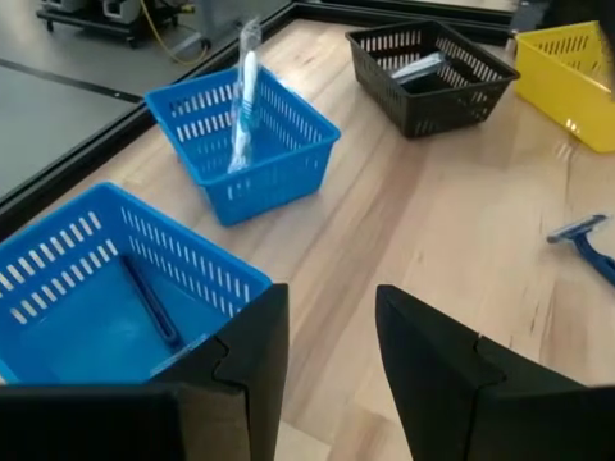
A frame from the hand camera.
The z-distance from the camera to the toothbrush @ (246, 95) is 0.363 m.
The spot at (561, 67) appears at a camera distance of 0.373 m.
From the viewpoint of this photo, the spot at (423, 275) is 0.286 m away.
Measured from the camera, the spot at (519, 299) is 0.271 m away.
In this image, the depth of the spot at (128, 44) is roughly 2.847 m.
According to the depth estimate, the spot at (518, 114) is 0.426 m from the camera.
